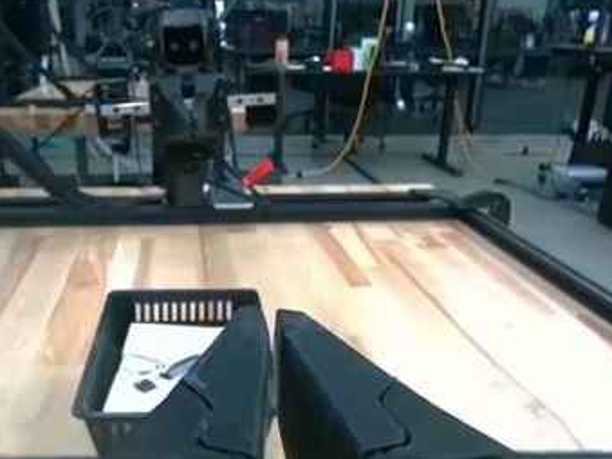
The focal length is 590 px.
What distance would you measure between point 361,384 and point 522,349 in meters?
0.463

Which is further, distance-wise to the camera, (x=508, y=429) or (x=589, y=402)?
(x=589, y=402)

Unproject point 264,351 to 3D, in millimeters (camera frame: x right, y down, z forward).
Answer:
(-6, 18, 85)

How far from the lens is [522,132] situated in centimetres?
482.2

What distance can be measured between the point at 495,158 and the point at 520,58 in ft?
2.463

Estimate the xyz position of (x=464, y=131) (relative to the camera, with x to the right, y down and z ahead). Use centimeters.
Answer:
(118.9, -75.0, 469.9)

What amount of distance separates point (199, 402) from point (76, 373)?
391 mm

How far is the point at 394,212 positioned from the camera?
80.8 centimetres

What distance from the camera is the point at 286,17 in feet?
13.280

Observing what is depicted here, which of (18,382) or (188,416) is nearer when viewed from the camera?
(188,416)

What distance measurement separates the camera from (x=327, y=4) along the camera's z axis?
406.4 cm

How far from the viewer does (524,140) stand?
16.190 feet

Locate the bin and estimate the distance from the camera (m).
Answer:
(150, 364), 0.372 m

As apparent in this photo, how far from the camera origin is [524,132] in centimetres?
481.8

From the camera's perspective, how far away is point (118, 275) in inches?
23.06

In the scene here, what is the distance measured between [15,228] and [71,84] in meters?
1.359

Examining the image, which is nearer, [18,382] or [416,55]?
[18,382]

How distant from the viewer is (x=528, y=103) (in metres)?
4.722
